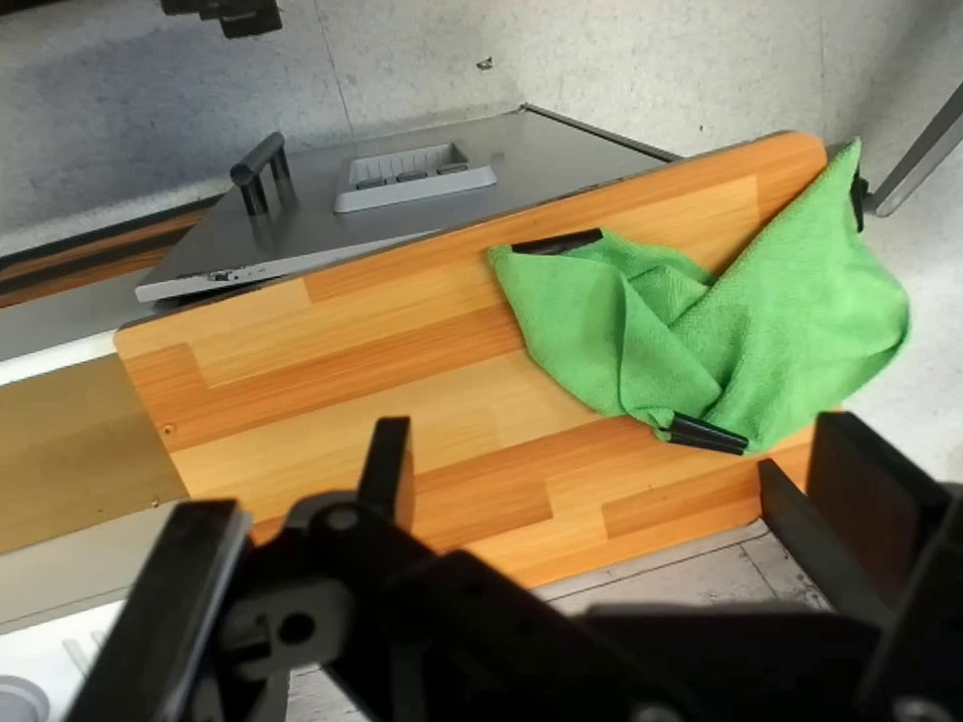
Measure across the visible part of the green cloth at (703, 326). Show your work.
True size ≈ 22.1 cm
Edge pixels: (547, 372), (887, 273)
Apparent size = √((887 - 547)² + (372 - 273)²) = 354 px
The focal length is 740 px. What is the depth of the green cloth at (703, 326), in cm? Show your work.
Distance from the camera = focal length · true size / apparent size = 740 · 22.1 / 354 = 46.2 cm
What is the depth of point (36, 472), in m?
0.494
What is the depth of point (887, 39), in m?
0.994
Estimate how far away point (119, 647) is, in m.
0.086
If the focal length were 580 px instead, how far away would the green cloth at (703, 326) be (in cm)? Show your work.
Distance from the camera = focal length · true size / apparent size = 580 · 22.1 / 354 = 36.2 cm
